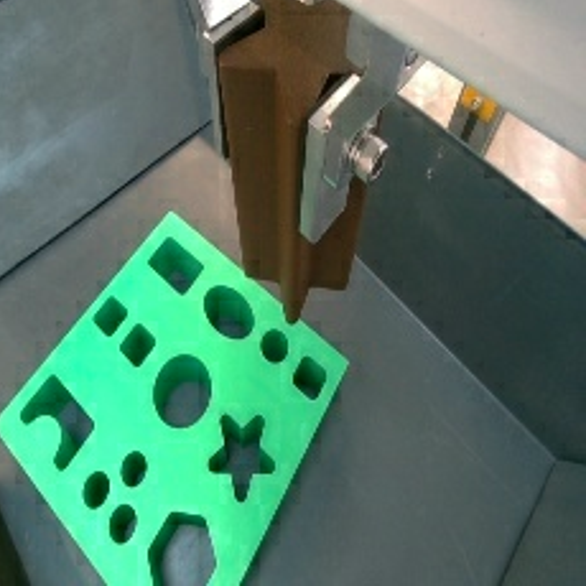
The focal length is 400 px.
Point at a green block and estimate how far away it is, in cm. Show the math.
Position in the image: (100, 431)
Edges: (66, 335), (275, 510)
Span in pixels = √((275 − 66)² + (510 − 335)²) = 273 px
Actual span ≈ 22.9 cm
Distance = focal length × actual span ÷ span in pixels = 400 × 22.9 ÷ 273 = 33.6 cm
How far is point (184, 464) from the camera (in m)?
0.33
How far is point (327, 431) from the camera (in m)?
0.39
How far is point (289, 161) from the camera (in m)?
0.13
